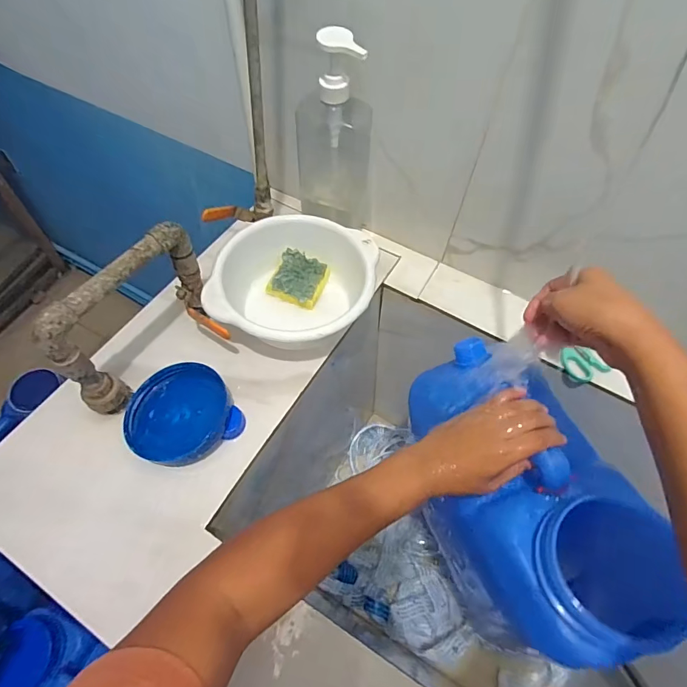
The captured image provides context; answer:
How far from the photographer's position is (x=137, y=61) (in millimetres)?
969

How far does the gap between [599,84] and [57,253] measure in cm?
190.6

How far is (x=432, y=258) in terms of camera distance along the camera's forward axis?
2.199ft

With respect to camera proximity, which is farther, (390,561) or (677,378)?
(390,561)

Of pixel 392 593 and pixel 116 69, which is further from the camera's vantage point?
pixel 116 69

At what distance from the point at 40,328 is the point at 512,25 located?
528 mm

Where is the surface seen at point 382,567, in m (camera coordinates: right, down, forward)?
(0.073, 0.429, 0.796)

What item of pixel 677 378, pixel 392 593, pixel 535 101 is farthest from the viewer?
pixel 392 593

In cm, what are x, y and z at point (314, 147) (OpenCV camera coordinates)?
(-4.2, -27.8, 61.0)

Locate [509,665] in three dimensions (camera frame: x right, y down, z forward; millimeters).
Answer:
(288, 562, 728)

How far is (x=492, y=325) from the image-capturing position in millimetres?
601

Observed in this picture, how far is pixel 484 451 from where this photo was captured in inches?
15.54

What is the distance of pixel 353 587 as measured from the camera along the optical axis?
29.45 inches

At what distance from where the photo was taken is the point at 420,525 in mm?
803

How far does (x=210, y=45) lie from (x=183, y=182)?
0.340m

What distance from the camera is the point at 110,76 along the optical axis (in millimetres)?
973

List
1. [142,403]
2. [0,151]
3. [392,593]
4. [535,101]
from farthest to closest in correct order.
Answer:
[0,151]
[392,593]
[142,403]
[535,101]

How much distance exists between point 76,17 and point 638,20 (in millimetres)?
1016

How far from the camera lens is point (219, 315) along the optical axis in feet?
1.638

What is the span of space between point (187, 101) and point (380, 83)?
74.2 cm

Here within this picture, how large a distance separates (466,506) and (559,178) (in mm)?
380

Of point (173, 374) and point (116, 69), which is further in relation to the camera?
point (116, 69)

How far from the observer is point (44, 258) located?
1.672m
